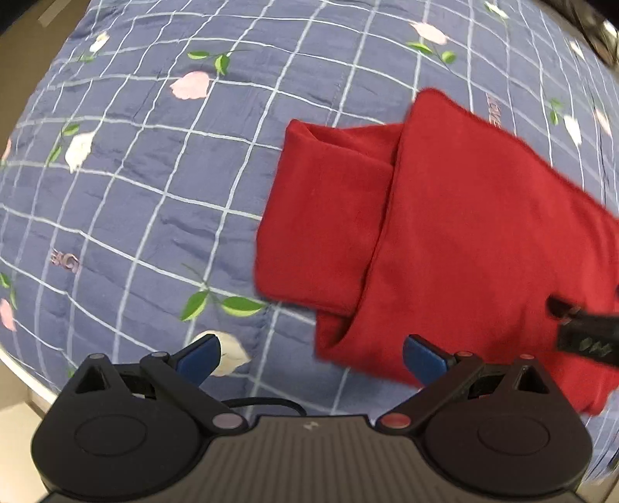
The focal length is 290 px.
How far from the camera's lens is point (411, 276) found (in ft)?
0.682

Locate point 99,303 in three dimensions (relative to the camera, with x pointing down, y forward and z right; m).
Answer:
(0.032, 0.215, -0.200)

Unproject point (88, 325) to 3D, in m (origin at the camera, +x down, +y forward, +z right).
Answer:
(0.055, 0.214, -0.218)

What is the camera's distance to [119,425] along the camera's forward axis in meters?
0.049

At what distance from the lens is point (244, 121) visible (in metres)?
0.239

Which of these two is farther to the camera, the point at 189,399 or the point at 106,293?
the point at 106,293

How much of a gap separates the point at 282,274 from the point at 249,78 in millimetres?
209

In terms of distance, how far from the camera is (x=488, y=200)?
230 mm

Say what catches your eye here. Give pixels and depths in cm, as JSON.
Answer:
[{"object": "blue quilt", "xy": [135, 185], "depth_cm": 23.0}, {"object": "red garment", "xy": [457, 231], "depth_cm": 22.7}, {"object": "sleeve", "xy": [325, 216], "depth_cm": 20.4}]

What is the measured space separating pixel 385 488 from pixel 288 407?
200 mm

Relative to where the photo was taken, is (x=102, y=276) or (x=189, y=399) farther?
(x=102, y=276)

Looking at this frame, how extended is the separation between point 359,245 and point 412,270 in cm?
4.6

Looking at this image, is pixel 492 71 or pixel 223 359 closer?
pixel 223 359

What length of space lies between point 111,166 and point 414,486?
13.02 inches

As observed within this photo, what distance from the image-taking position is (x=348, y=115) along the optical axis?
0.244m

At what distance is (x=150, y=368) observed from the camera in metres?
0.080

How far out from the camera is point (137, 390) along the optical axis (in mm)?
82

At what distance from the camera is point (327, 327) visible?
22.1cm
